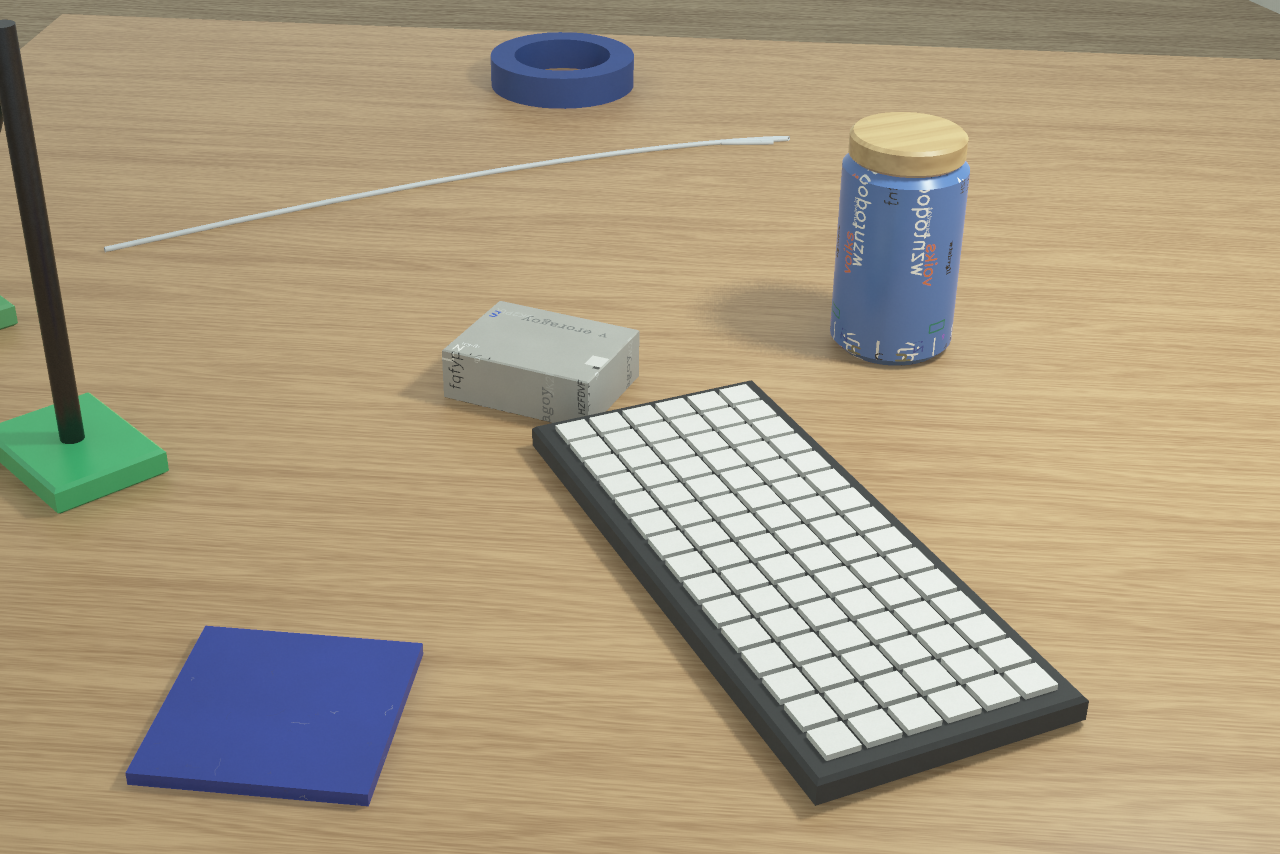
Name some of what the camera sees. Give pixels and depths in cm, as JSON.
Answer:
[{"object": "jar", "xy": [899, 237], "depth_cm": 97.6}, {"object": "keyboard", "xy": [804, 591], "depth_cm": 80.1}]

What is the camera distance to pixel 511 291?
3.609ft

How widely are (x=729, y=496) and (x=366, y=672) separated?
204 mm

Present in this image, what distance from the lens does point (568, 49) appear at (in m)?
1.451

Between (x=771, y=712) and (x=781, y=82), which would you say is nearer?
(x=771, y=712)

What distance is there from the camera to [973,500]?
900 millimetres

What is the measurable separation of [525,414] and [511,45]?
55.6cm

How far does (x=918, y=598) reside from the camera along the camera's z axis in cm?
79.8

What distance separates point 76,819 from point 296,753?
8.7 centimetres

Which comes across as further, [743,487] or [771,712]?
[743,487]

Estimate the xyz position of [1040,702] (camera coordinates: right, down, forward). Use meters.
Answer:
(0.166, 0.114, 0.740)

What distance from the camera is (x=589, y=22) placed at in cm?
418.9

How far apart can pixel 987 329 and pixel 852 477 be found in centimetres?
21.6

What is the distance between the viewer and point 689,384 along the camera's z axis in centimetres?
100.0

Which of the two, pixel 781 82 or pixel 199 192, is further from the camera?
pixel 781 82

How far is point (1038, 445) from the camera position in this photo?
94.7 centimetres

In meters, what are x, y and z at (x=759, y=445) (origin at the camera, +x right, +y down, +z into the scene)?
(0.061, 0.009, 0.911)

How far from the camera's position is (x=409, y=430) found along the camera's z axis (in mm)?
953
